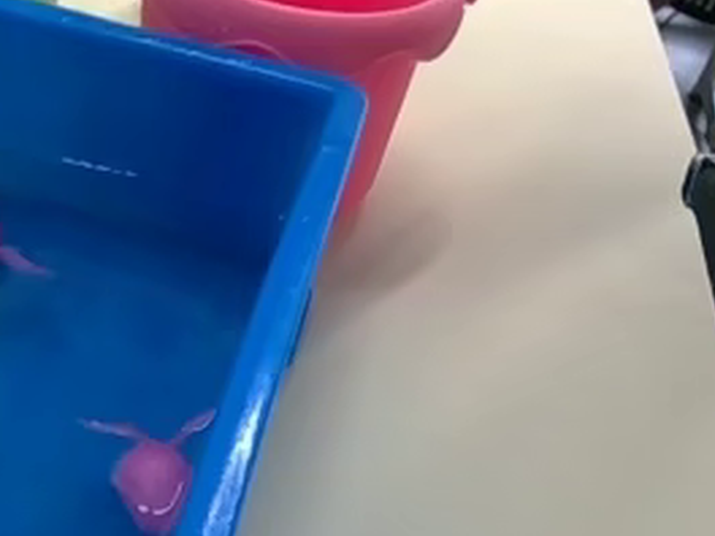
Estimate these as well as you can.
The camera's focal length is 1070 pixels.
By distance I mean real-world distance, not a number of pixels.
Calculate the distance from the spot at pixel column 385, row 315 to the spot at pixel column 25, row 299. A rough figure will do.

Around 112 mm.

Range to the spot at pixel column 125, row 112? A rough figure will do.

302 mm, roughly.

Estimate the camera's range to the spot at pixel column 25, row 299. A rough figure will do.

292 mm from the camera.

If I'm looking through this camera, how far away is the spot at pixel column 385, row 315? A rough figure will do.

Roughly 338 mm from the viewpoint.

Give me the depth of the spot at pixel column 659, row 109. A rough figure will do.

Somewhere near 491 mm.

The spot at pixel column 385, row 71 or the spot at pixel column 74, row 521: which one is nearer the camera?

The spot at pixel column 74, row 521, by the look of it.

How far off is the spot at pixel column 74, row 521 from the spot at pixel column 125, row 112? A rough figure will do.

Around 121 mm, point to point.

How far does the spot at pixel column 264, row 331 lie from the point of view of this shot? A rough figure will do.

It's 212 mm away.

